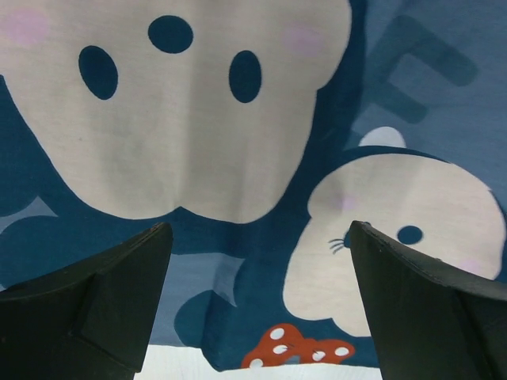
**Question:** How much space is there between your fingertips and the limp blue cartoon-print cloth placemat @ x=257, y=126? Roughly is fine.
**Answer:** 5 centimetres

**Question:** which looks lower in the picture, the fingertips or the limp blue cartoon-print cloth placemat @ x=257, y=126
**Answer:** the fingertips

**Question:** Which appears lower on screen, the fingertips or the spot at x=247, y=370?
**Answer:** the spot at x=247, y=370

